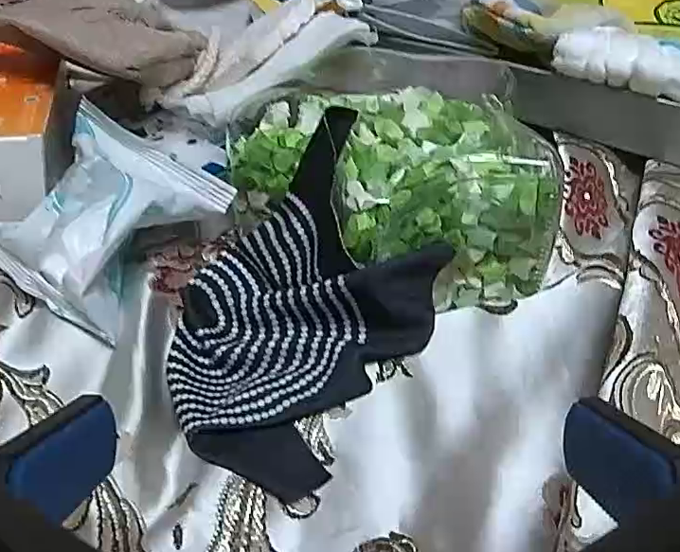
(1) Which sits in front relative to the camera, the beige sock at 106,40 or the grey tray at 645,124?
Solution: The beige sock
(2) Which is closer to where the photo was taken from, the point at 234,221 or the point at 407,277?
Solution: The point at 407,277
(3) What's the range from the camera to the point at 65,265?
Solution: 25 centimetres
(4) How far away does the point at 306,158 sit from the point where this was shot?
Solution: 26 centimetres
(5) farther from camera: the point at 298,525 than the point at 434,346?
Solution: No
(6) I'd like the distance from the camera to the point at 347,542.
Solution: 20 centimetres
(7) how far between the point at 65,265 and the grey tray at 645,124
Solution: 28 centimetres
